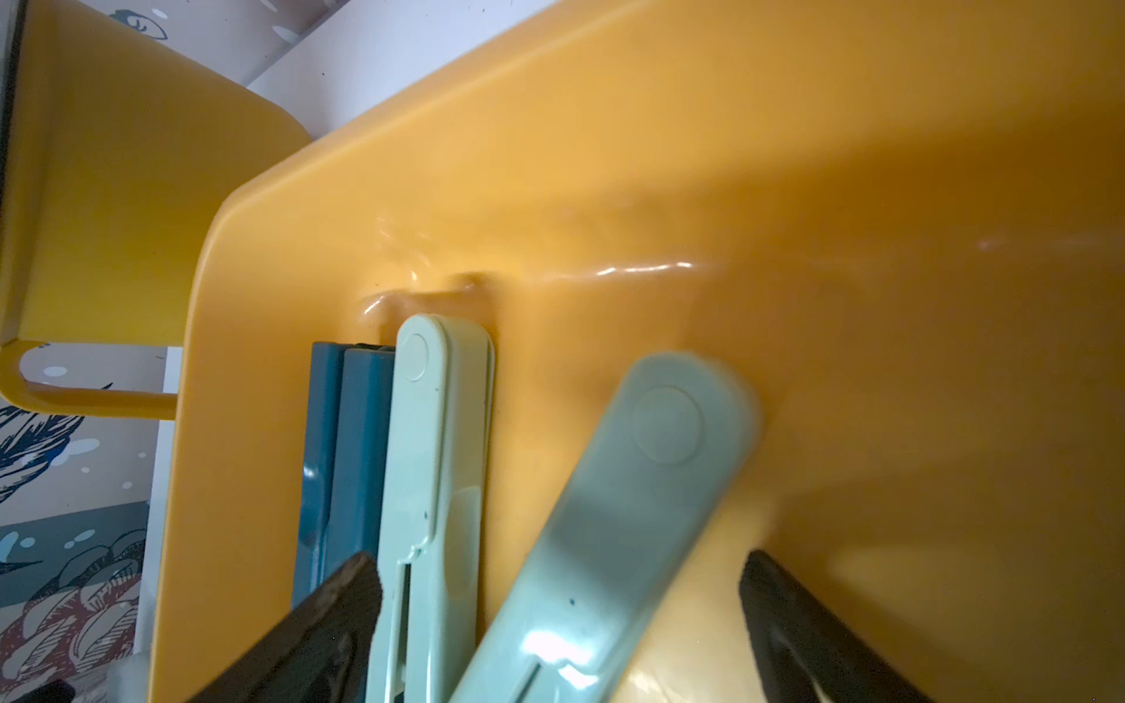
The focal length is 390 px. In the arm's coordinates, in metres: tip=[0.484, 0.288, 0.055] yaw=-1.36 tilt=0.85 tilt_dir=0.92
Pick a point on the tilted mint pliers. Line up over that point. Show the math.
Tilted mint pliers: pixel (633, 511)
Where the gripper would land: (578, 562)
Offset right in the picture: about 0.016 m
Offset up in the picture: about 0.014 m
Picture right, in the arm's axes = (cos(yaw), sin(yaw)) = (cos(-1.36), sin(-1.36)) = (0.209, -0.978)
Picture up, in the arm's axes = (-sin(yaw), cos(yaw)) = (0.978, 0.209)
Move = offset right * picture right + offset up * picture up = 0.016 * (0.209, -0.978) + 0.014 * (0.978, 0.209) = (0.017, -0.013) m
New position = tip + move = (0.484, 0.288) + (0.017, -0.013) = (0.501, 0.275) m
Length of the move = sqrt(0.017^2 + (-0.013)^2) = 0.021 m
Lined up already (within 0.02 m)? 0.021 >= 0.02, so no
